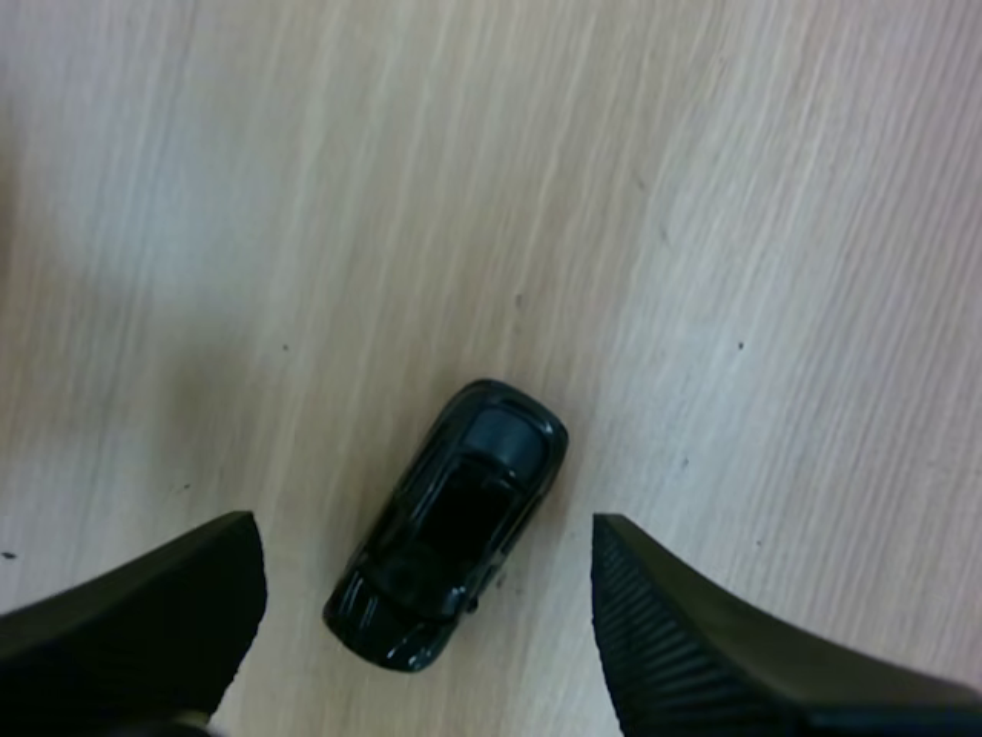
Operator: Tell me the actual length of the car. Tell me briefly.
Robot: Measured along its longest side, the car is about 2.6 inches.
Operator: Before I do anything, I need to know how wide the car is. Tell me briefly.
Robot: The span of the car from edge to edge is 1.0 inches.
